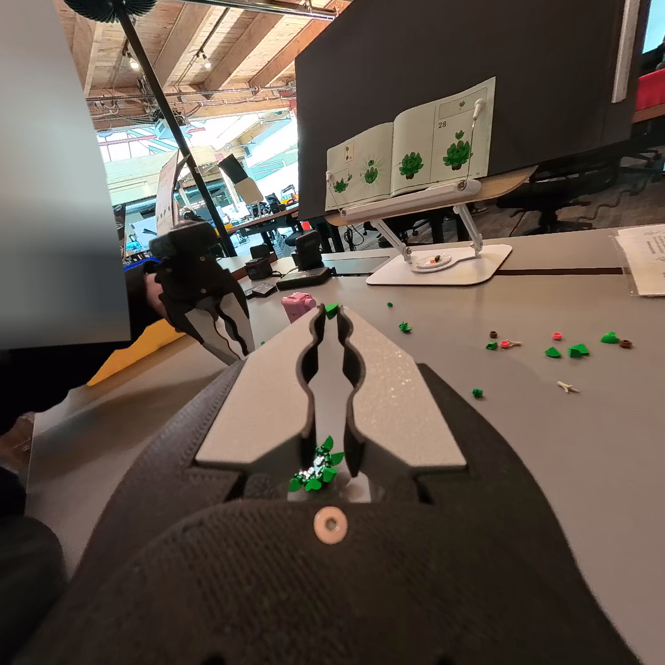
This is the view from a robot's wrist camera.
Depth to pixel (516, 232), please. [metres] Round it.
Approx. 2.53 metres
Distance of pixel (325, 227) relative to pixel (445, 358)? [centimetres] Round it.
Approx. 276 centimetres
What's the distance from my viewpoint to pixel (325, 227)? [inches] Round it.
Approx. 111 inches
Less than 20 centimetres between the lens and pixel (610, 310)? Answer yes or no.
No
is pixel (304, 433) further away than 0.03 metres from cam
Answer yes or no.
Yes
